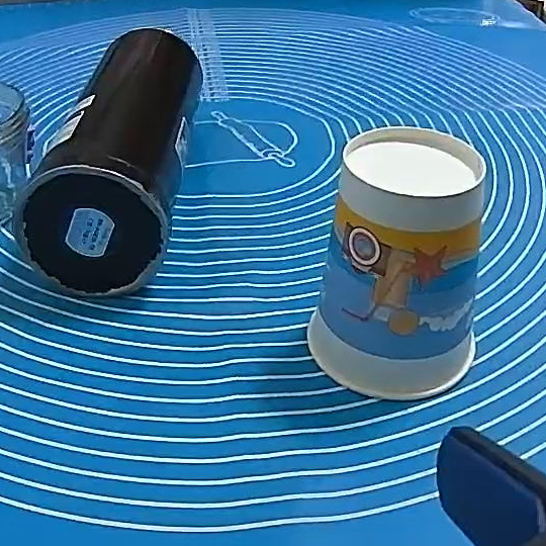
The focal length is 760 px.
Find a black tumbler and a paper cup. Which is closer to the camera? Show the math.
Black tumbler: at (95, 207), depth ≈ 32.0 cm
Paper cup: at (393, 326), depth ≈ 27.1 cm
Comparison: 27.1 < 32.0
Closer: paper cup
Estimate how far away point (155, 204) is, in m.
0.315
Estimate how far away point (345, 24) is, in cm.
65.4
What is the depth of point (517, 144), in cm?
46.1
